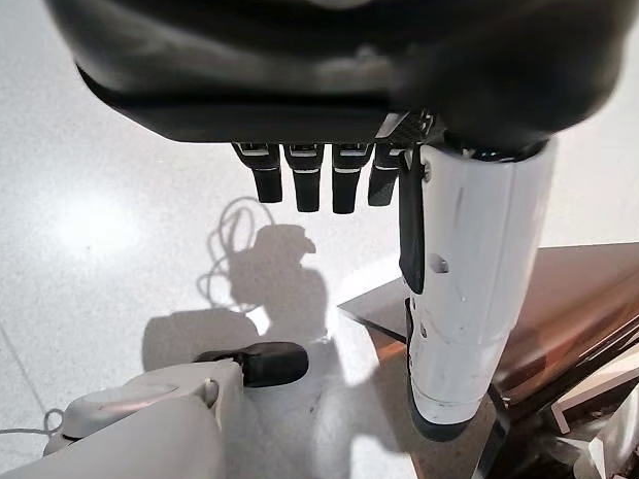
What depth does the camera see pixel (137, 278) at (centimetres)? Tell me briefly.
Approximately 53.4 cm.
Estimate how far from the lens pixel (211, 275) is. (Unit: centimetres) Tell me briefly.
Its depth is about 54.9 cm.
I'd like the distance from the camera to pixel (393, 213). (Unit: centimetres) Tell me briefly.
Approximately 61.4 cm.
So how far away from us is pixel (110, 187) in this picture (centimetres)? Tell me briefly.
It's roughly 55.9 cm from the lens.
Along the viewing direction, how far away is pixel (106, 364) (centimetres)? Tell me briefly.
Estimated at 50.3 cm.
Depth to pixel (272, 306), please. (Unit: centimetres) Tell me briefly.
About 54.9 cm.
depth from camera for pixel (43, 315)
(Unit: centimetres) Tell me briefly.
It's 50.5 cm away.
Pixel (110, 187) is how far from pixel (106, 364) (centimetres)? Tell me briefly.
They're about 27.4 cm apart.
